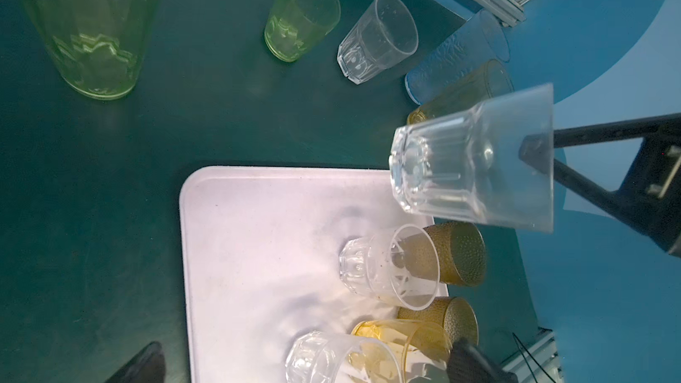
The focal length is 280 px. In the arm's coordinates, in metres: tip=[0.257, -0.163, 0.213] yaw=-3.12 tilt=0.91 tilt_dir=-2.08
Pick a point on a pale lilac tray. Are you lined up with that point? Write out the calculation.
Pale lilac tray: pixel (250, 240)
Where the gripper would land if it went straight down: (188, 297)
Gap right in the picture ≈ 0.057 m
Gap up in the picture ≈ 0.050 m
Picture right, in the arm's axes = (cos(yaw), sin(yaw)) = (cos(-3.12), sin(-3.12)) = (-1.000, -0.022)
Picture up, in the arm's axes = (-sin(yaw), cos(yaw)) = (0.022, -1.000)
Move = gap right * picture right + gap up * picture up = 0.057 * (-1.000, -0.022) + 0.050 * (0.022, -1.000) = (-0.056, -0.051) m
Target = tip + move = (0.257, -0.163) + (-0.056, -0.051) = (0.201, -0.214) m
Distance to move = sqrt((-0.056)^2 + (-0.051)^2) = 0.076 m
Lined up (within 0.02 m)? 0.076 >= 0.02, so no
